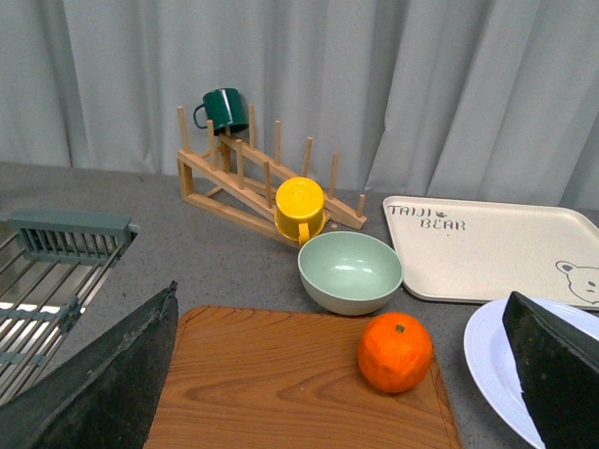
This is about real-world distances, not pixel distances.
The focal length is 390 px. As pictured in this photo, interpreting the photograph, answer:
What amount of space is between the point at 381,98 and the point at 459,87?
5.33 inches

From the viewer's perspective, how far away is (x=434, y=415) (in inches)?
15.03

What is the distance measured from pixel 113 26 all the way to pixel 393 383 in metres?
0.706

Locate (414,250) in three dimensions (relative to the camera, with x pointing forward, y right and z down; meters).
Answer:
(0.633, 0.186, 0.042)

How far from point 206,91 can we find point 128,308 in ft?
1.384

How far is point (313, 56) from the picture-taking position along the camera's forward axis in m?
0.677

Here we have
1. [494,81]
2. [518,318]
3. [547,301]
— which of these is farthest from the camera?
[494,81]

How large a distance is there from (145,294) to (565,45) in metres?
0.751

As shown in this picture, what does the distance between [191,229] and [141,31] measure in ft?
1.190

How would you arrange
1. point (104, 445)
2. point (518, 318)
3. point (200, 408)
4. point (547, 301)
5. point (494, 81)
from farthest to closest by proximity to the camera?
point (494, 81) → point (547, 301) → point (200, 408) → point (518, 318) → point (104, 445)

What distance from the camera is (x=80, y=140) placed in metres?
0.805

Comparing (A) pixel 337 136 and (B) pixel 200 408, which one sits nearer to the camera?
(B) pixel 200 408

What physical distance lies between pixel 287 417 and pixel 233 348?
0.101 m

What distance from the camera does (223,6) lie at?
2.141 ft

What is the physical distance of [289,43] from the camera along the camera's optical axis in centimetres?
66.9

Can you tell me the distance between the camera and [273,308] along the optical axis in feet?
1.680

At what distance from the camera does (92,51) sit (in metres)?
0.686

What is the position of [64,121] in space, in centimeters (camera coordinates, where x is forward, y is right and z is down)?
(78.7, -47.4, -20.8)

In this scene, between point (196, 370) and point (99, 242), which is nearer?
point (196, 370)

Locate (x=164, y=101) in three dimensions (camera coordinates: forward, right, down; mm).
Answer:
(738, -254, -231)

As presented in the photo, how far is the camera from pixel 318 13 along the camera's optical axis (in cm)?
64.2

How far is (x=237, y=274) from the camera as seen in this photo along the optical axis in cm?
56.0

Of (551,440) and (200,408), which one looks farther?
(200,408)
